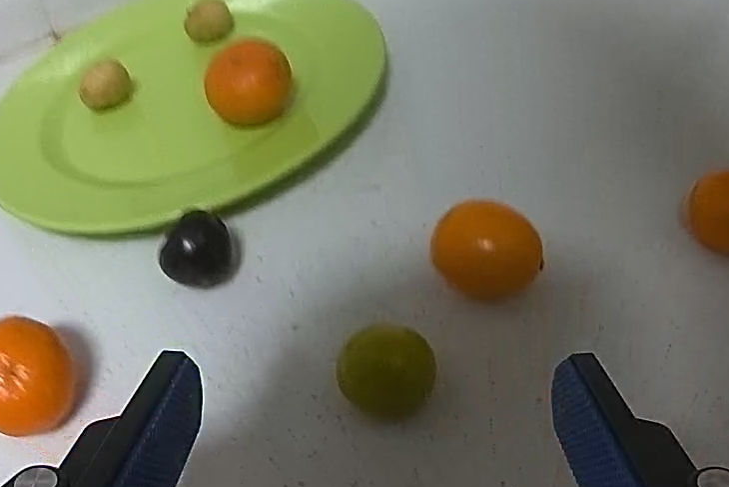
[request] The green plate at (64, 167) should sit in the middle of the final image. Adding canvas is not allowed, only trimming: which side, left or right?
[reply] right
[request] If I want to set a napkin beside the lime at (385, 370) on the side away from the large round orange at (20, 374), which side of the lime at (385, 370) is that in the image, right or left?
[reply] right
[request] From the middle of the image, which direction, right or left, should a sideways sweep go so that it meets the green plate at (64, 167) on its way to the border?
[reply] left
[request] Is it wrong to say the large round orange at (20, 374) isn't to the right of the lime at (385, 370)?
[reply] no
